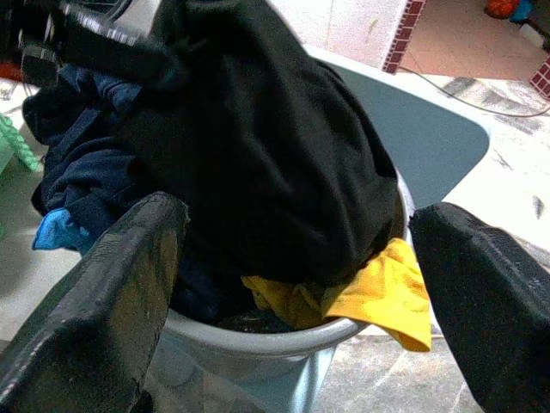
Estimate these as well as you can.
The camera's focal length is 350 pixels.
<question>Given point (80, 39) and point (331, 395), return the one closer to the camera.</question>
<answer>point (80, 39)</answer>
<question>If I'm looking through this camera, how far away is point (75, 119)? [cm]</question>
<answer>33.9</answer>
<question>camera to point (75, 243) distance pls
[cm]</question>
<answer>29.2</answer>
